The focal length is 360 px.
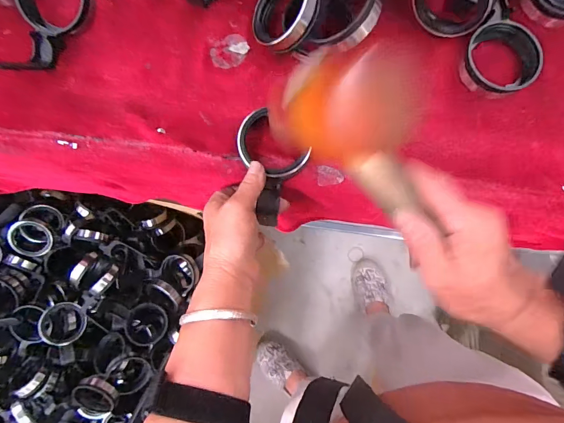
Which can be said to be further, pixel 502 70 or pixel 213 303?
pixel 502 70

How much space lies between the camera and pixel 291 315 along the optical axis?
1.058m

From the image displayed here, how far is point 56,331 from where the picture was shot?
649 millimetres

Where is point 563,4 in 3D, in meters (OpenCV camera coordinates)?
(0.292, -0.215, 0.370)

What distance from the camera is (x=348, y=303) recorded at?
102.0 centimetres

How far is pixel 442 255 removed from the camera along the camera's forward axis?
23.6 cm

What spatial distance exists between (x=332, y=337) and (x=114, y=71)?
871 mm

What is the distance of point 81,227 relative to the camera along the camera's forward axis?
655 millimetres

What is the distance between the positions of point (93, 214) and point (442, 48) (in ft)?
2.096

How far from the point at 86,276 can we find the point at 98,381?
181 millimetres

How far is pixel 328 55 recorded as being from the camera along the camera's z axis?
0.344 metres

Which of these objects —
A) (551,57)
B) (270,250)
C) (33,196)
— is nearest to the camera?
(551,57)

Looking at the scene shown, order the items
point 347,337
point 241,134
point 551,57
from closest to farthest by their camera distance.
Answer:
point 241,134 < point 551,57 < point 347,337

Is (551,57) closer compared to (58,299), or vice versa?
(551,57)

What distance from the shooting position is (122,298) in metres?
0.665

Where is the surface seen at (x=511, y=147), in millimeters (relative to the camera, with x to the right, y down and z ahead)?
(233, -65, 367)

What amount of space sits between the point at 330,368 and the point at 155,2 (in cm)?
94.6

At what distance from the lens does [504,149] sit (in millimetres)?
367

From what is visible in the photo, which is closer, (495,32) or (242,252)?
(242,252)

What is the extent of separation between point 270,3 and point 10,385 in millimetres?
757

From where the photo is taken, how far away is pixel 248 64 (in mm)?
365

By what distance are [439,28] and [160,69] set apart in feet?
0.954

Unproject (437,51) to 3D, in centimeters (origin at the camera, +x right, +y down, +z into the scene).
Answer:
(15.9, -16.4, 36.6)
